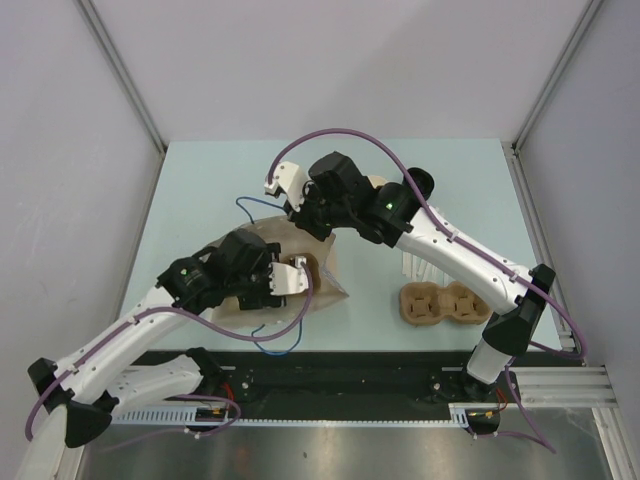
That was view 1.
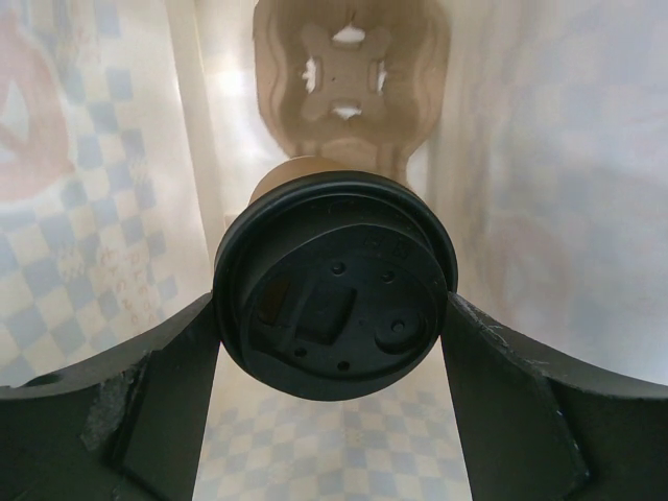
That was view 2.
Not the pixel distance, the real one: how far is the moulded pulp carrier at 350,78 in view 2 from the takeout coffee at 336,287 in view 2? The distance is about 0.180 metres.
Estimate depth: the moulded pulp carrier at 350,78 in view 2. It's about 0.258 metres away.
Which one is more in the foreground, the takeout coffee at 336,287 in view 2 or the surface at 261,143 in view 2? Looks like the takeout coffee at 336,287 in view 2.
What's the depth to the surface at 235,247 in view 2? Depth: 0.129 metres.
